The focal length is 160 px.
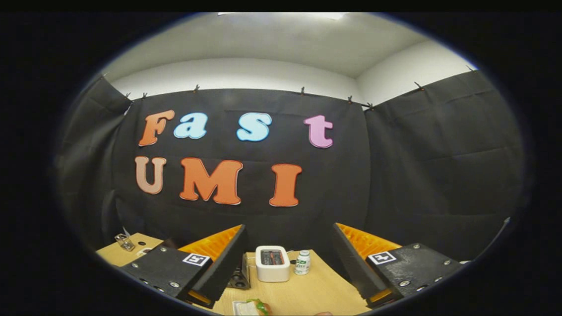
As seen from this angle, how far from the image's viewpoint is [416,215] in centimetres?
59.5

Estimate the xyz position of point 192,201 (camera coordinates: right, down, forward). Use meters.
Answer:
(-0.518, 0.274, 0.813)

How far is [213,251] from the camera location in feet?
0.294

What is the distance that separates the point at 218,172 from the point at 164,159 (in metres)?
0.393

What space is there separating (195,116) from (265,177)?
0.641 metres

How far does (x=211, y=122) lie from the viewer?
0.915 meters

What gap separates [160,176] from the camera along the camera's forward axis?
2.651 ft

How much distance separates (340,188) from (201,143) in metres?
0.906

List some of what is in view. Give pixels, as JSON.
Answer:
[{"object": "white plate", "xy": [238, 308]}]

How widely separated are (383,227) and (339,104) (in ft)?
3.368

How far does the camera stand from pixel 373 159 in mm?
1019

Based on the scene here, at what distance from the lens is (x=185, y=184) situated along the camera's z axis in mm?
821

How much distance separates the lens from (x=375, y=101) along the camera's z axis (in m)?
1.411

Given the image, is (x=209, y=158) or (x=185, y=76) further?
(x=185, y=76)

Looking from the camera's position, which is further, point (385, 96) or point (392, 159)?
point (385, 96)

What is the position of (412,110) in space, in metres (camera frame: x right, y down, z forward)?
(0.796, -0.360, 0.715)

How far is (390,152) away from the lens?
883 millimetres
